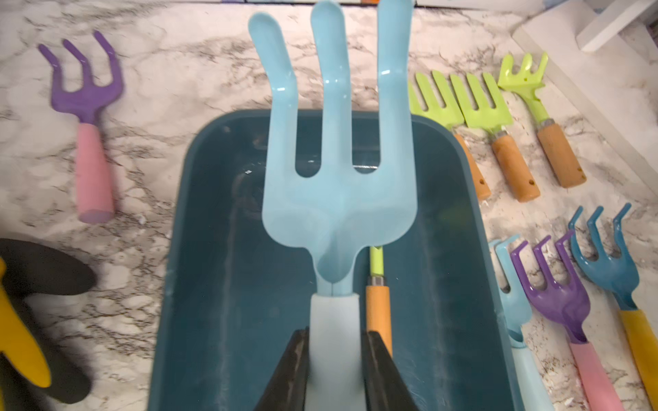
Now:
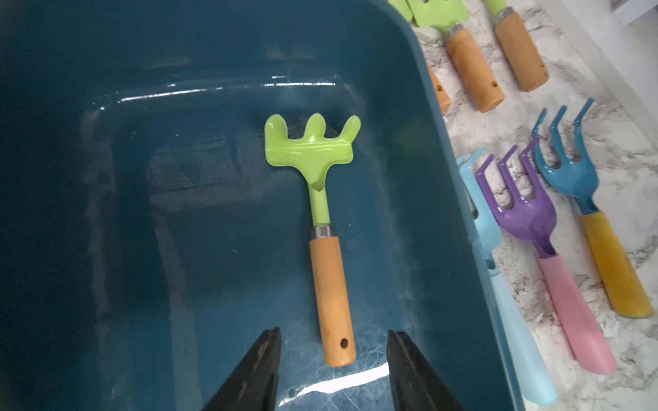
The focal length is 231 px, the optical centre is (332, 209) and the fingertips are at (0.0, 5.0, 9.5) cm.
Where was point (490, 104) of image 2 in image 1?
[527, 197]
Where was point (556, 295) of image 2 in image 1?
[586, 382]
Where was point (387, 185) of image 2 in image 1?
[431, 252]
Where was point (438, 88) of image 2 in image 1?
[480, 182]
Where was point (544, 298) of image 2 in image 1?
[574, 383]
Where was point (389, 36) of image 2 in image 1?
[444, 151]
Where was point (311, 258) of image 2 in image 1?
[366, 300]
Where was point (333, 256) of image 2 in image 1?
[384, 301]
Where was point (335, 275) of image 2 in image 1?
[383, 316]
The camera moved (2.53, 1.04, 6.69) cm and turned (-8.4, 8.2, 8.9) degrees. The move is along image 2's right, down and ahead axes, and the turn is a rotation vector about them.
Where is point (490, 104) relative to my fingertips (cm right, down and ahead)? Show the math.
In image 1: (527, 197)
Lens distortion: small, but non-square pixels can throw off triangulation
Estimated depth ≈ 23.0 cm
Right of the camera ≈ 15.8 cm
Down from the camera ≈ -9.8 cm
Offset = (right, down, depth) − fingertips = (15.8, -9.8, 23.0) − (0.0, 5.0, 9.5) = (15.8, -14.8, 13.5) cm
If I closed now, would that point be between the fingertips? no
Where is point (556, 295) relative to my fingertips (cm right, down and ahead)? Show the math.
In image 1: (586, 382)
Lens distortion: small
Without the rotation = (586, 382) rotated by (8.4, -8.2, -8.9) degrees = (524, 287)
Shift in x = 524 − 556 = -32 px
Pixels from centre = 524 − 332 = 192 px
Depth = (focal length × move right − pixels from centre × move ahead) ÷ shift = (231 × 2.53 − 192 × 6.69) ÷ (-32) = (584.43 − 1284.48) ÷ (-32) = -700.05 ÷ (-32) = 21.9 cm
Right of the camera ≈ 21.4 cm
Down from the camera ≈ 7.6 cm
Offset = (right, down, depth) − fingertips = (21.4, 7.6, 21.9) − (0.0, 5.0, 9.5) = (21.4, 2.6, 12.4) cm
If I closed now, would that point be between the fingertips? no
